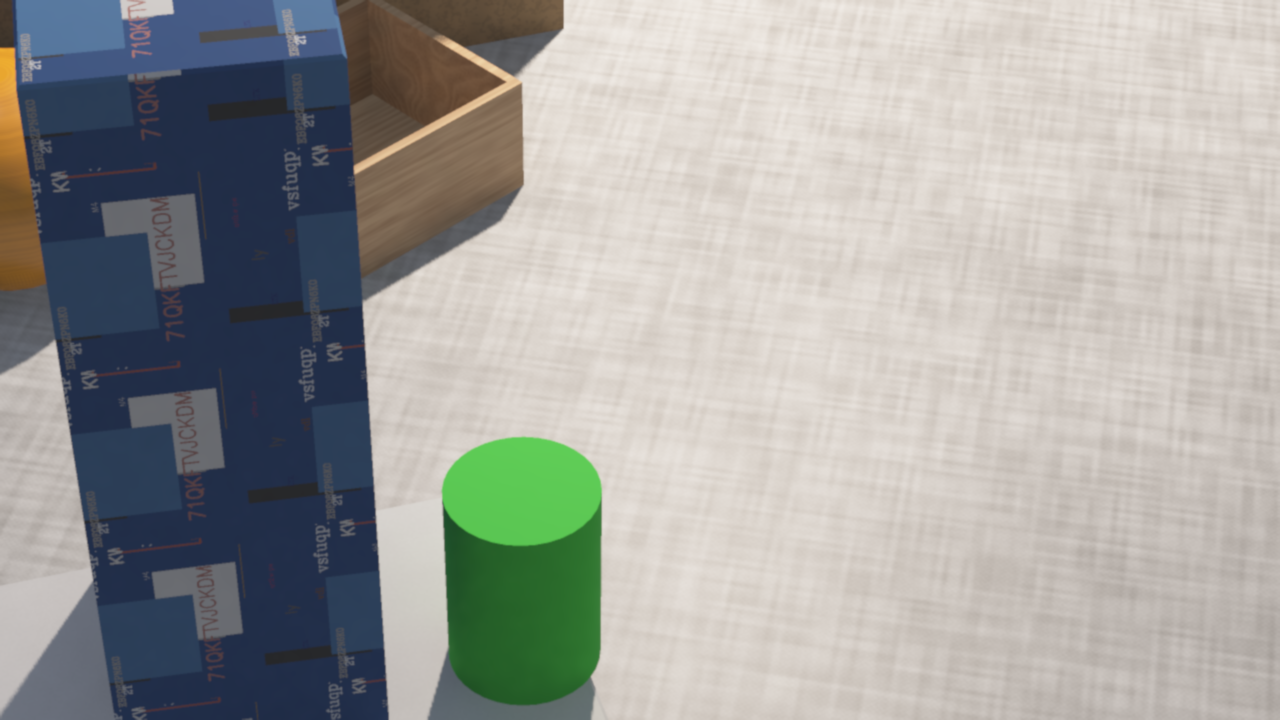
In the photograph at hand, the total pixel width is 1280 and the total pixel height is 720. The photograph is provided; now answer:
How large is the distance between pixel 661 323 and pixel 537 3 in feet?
0.60

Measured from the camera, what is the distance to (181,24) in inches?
21.98

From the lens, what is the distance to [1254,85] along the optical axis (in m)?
1.06

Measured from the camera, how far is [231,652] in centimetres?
65.0

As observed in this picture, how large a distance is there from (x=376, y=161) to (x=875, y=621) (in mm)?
239

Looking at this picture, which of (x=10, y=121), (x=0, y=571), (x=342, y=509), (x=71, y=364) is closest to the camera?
(x=71, y=364)

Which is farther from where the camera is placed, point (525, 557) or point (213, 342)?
point (525, 557)

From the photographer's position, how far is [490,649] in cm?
67.2

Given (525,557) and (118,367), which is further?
(525,557)

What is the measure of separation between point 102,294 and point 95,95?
1.96 inches

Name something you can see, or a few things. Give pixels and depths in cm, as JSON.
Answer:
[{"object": "cylinder", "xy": [523, 569], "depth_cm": 65.2}]

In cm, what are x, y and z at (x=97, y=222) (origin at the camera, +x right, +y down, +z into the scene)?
(-11.0, -2.8, 56.5)

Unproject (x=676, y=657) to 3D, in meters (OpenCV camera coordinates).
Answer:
(0.011, 0.089, 0.827)

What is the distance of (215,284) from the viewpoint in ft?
1.91

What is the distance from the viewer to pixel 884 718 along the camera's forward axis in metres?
0.81

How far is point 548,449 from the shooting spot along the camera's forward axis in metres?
0.67

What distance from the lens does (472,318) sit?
3.107 feet
